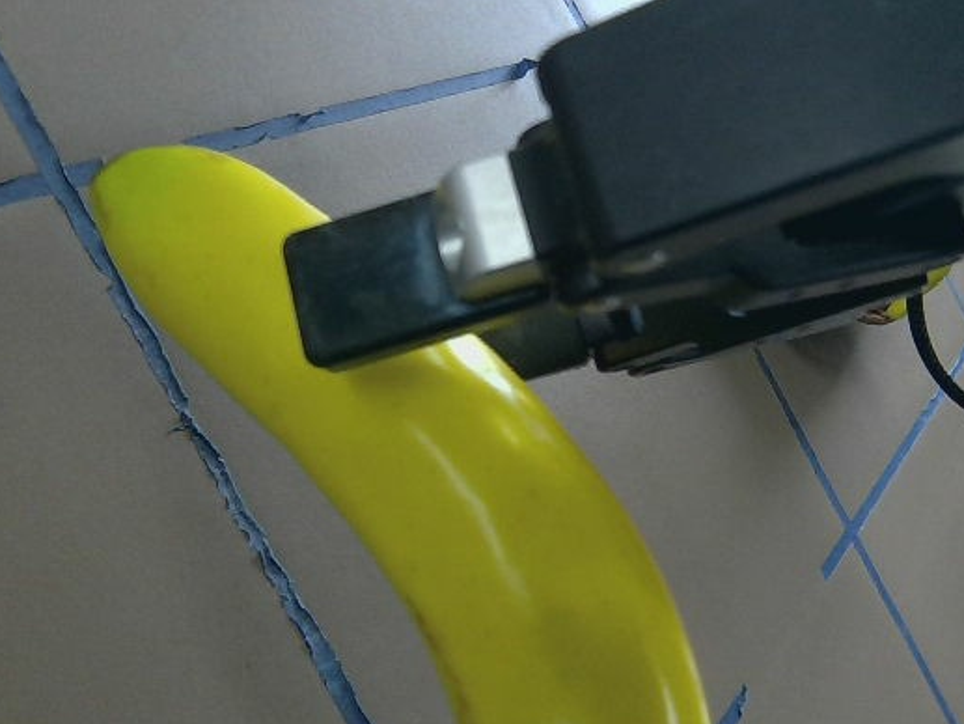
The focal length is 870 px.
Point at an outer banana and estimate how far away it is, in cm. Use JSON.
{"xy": [528, 577], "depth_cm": 13.9}
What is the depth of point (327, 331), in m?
0.128
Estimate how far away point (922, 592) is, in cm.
67.4
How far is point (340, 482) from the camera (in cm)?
15.2
